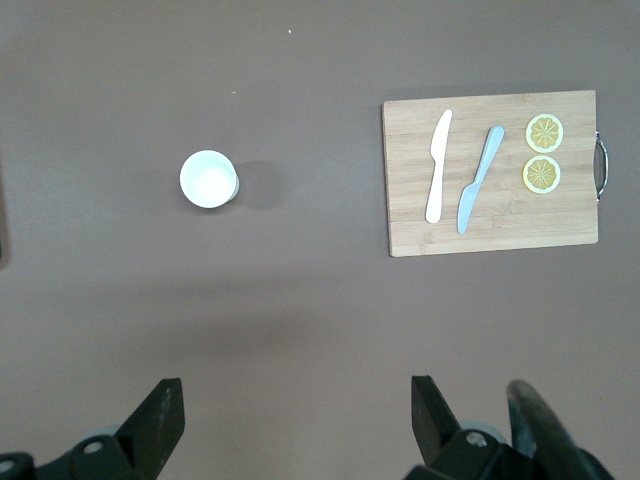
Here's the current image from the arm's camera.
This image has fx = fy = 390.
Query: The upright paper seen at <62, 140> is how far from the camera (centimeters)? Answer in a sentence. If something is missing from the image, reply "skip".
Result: skip
Query: Does pixel <31, 70> lie beyond 82 cm of the camera?
Result: No
Query: How much distance separates the camera from the white knife seen at <438, 165> (centimeters)? Answer in a sentence. If something is missing from the image, reply "skip".
Result: Looking through the camera, the white knife seen at <438, 165> is about 58.7 cm away.
Query: Find the wooden cutting board and give the pixel. If something is missing from the image, reply "skip".
Result: <490, 176>
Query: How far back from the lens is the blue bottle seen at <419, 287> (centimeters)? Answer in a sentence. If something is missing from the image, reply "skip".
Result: skip
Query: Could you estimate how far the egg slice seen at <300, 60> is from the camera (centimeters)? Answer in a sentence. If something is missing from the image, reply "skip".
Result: skip
